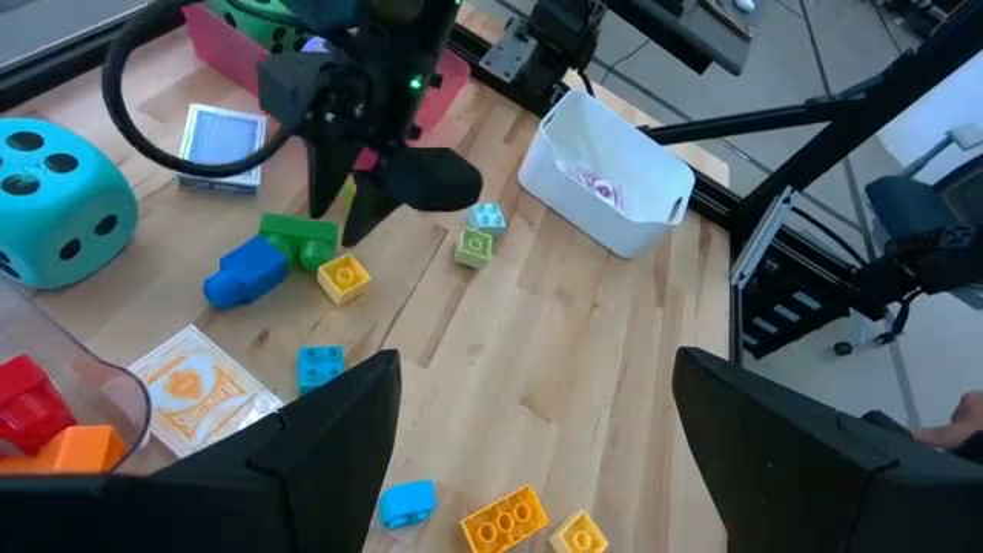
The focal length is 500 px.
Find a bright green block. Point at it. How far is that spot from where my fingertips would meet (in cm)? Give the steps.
Where the fingertips would meet: pixel (541, 368), depth ≈ 11.0 cm
Bright green block: pixel (301, 237), depth ≈ 41.6 cm
Forward = object depth - fingertip depth = 41.6 - 11.0 = 30.6 cm
Right of the fingertips ≈ -17.3 cm
Down from the fingertips ≈ -5.6 cm
Total distance = √(forward² + right² + down²) = √(30.6² + (-17.3)² + (-5.6)²) = 35.6 cm
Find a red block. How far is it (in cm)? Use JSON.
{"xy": [36, 415], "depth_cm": 26.0}
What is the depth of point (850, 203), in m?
3.112
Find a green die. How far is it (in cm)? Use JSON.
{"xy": [268, 23], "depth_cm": 47.8}
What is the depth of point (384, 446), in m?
0.095
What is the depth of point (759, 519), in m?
0.078
